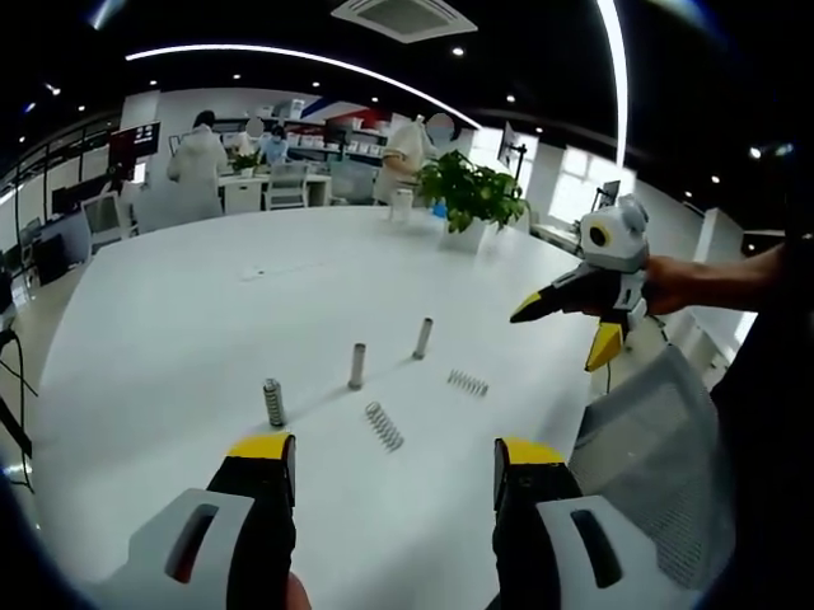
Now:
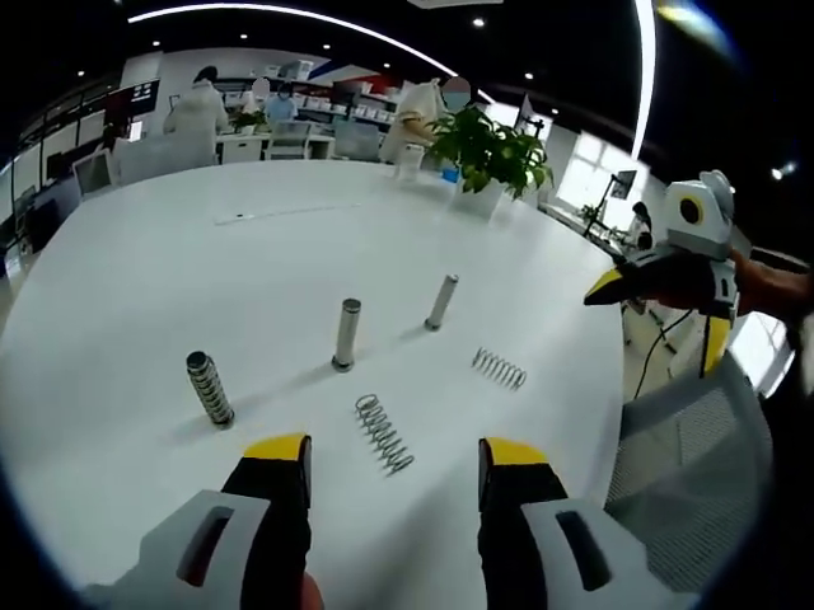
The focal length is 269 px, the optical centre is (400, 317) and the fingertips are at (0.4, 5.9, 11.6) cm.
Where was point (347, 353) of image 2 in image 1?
[359, 378]
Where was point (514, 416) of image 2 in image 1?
[479, 415]
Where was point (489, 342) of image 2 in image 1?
[461, 364]
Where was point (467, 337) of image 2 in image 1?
[446, 362]
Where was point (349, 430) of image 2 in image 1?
[362, 427]
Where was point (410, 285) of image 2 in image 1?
[402, 325]
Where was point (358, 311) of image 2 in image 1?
[364, 351]
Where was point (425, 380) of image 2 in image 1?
[413, 393]
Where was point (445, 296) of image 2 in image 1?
[425, 333]
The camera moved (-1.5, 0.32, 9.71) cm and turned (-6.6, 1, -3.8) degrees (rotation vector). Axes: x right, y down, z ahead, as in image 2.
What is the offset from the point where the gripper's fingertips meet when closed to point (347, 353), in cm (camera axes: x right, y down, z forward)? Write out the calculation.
Same point in image 1: (359, 378)
Lens distortion: too large to triangulate
Depth by eye ≈ 18.7 cm
Right of the camera = (x − centre x) × depth ÷ focal length = (347 − 400) × 18.7 ÷ 269 = -3.7 cm
Down from the camera = (y − centre y) × depth ÷ focal length = (353 − 317) × 18.7 ÷ 269 = 2.5 cm
Offset = (right, down, depth) − fingertips = (-3.7, 2.5, 18.7) − (0.4, 5.9, 11.6) = (-4.1, -3.4, 7.1) cm
Between the fingers? no
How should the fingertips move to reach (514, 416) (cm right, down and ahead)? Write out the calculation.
Same point in image 1: (479, 415)
Lens distortion: too large to triangulate
Depth by eye ≈ 19.9 cm
Right of the camera ≈ 9.5 cm
Down from the camera ≈ 8.3 cm
Offset = (right, down, depth) − fingertips = (9.5, 8.3, 19.9) − (0.4, 5.9, 11.6) = (9.1, 2.4, 8.3) cm
Between the fingers? no
